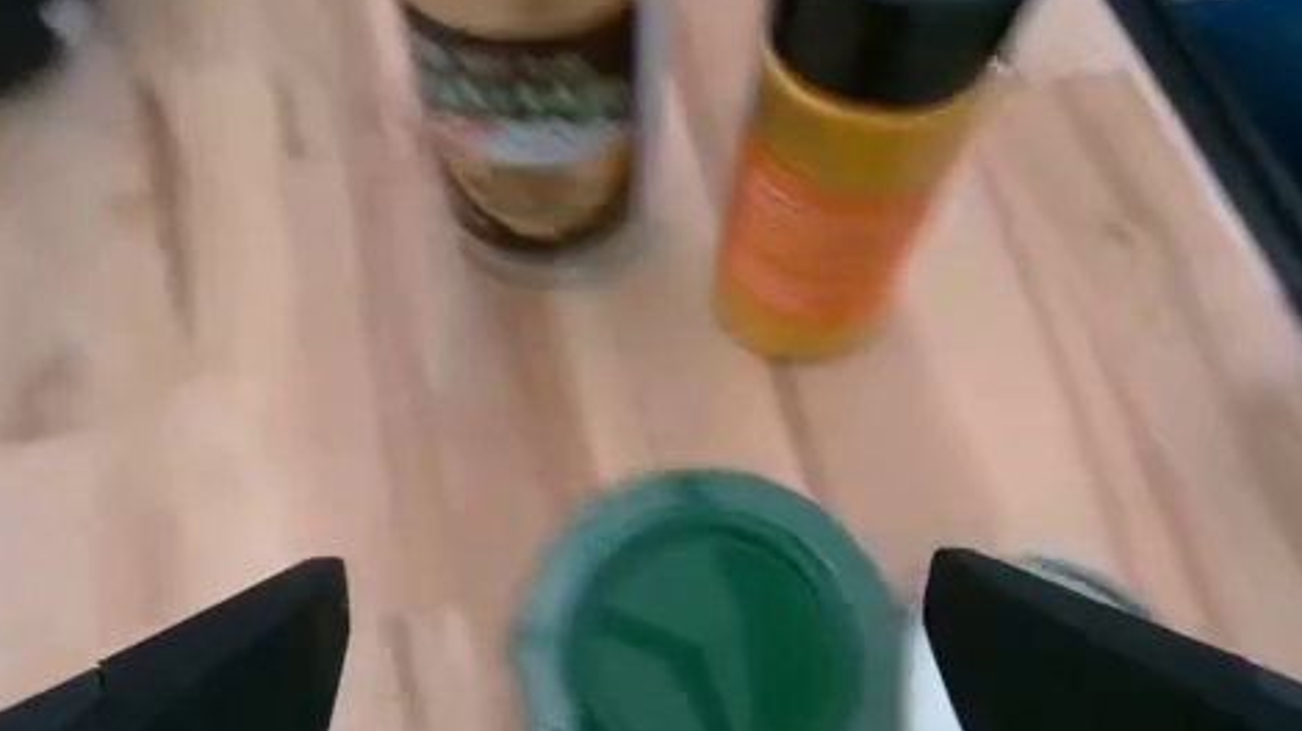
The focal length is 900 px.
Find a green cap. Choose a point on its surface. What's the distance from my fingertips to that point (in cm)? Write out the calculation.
Where the fingertips would meet: at (644, 603), depth ≈ 11.0 cm
Green cap: at (705, 649), depth ≈ 10.3 cm
Ahead = object depth - fingertip depth = 10.3 - 11.0 = -0.7 cm
Right of the fingertips ≈ 0.6 cm
Down from the fingertips ≈ 0.4 cm
Total distance = √(ahead² + right² + down²) = √((-0.7)² + 0.6² + 0.4²) = 1.0 cm
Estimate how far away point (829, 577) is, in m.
0.105
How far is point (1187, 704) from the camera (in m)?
0.068
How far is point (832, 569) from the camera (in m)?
0.105
